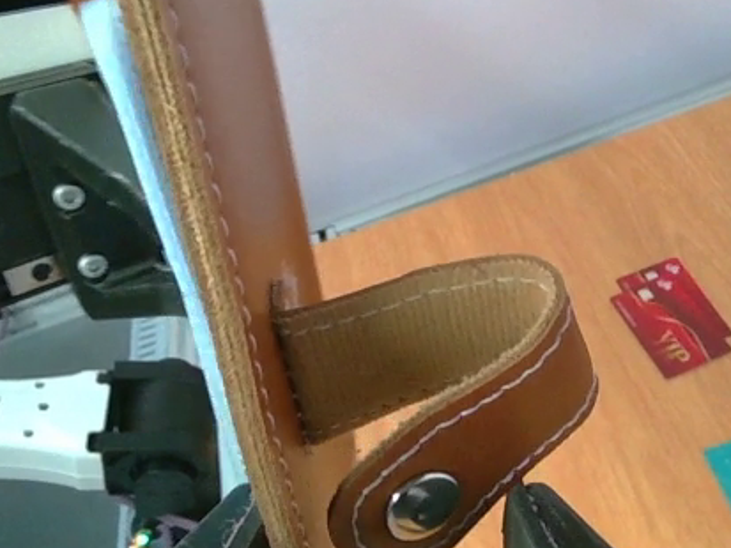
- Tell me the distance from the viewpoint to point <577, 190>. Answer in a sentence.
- From the viewpoint of this photo, point <577, 190> is 63.6 cm away.
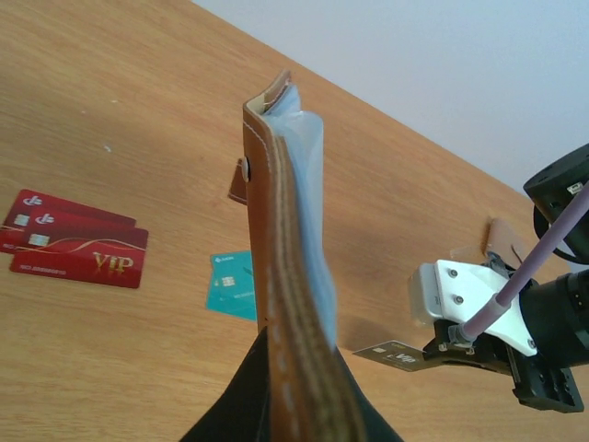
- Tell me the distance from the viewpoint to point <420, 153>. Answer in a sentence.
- From the viewpoint of this photo, point <420, 153> is 65.8 cm away.
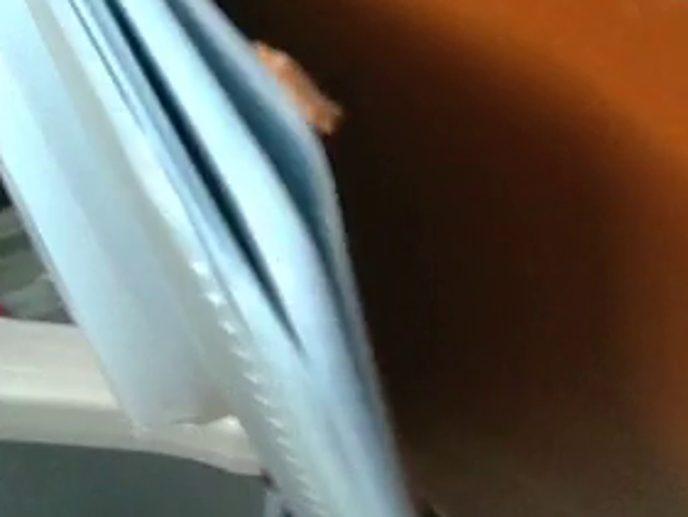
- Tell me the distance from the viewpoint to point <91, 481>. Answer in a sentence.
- From the viewpoint of this photo, point <91, 481> is 73.1 cm away.
